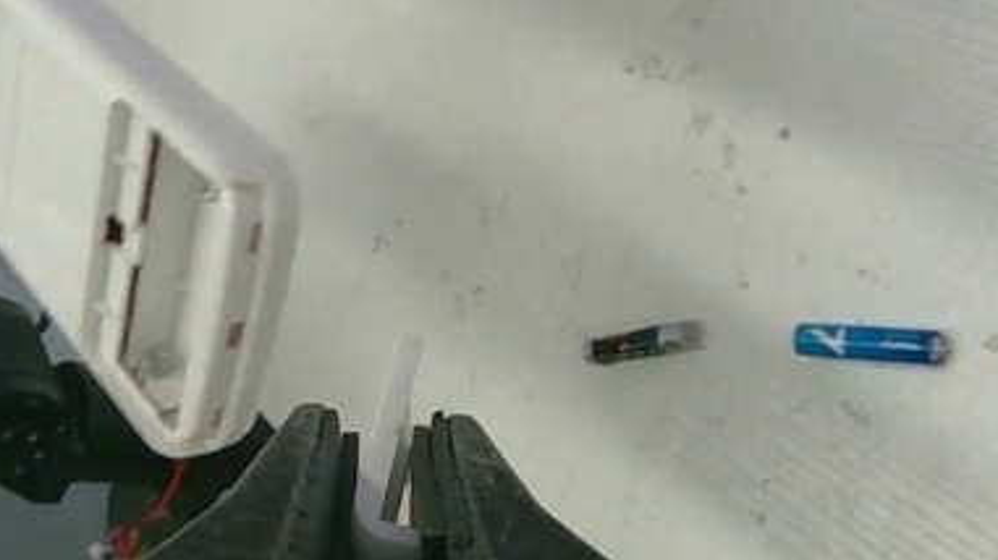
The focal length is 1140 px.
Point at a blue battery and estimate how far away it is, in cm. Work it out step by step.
Position in the image: (889, 344)
Opposite edges: (794, 339), (948, 348)
Span in the image = sqrt((948 - 794)^2 + (348 - 339)^2) = 154 px
Real span: about 4.3 cm
Depth = focal length * real span / span in the image = 1140 * 4.3 / 154 = 31.8 cm
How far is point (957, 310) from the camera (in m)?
0.319
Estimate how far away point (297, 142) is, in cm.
56.8
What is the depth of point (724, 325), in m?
0.375
